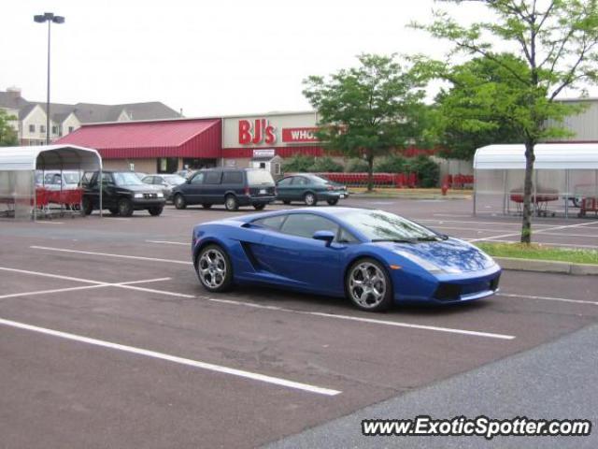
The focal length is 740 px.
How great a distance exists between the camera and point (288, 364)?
647 cm

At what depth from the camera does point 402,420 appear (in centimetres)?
497

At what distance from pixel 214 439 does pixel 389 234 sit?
16.4ft

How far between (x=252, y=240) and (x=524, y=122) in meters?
6.62

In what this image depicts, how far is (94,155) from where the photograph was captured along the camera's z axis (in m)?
27.3

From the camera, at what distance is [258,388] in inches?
227

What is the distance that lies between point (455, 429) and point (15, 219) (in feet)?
76.6

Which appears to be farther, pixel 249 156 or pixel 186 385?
pixel 249 156

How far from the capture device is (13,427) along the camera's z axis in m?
4.91

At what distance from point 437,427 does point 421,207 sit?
2875 cm

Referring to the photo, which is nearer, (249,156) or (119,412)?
(119,412)

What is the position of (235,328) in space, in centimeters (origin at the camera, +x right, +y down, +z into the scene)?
(-67, 111, 793)

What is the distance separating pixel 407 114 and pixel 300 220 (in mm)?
35014

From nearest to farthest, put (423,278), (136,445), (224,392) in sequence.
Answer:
(136,445)
(224,392)
(423,278)

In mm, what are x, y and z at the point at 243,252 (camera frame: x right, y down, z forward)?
(-736, 365, 9836)

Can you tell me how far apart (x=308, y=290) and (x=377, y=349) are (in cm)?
240

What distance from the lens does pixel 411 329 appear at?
25.7 ft

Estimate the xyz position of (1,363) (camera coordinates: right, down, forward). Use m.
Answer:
(-2.60, 1.21, 6.50)

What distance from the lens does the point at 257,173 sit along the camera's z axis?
101 ft

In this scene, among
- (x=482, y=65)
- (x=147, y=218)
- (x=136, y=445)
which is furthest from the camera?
(x=147, y=218)

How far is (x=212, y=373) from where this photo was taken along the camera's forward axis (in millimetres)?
6164

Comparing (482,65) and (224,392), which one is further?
(482,65)

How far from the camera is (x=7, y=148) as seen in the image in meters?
26.6
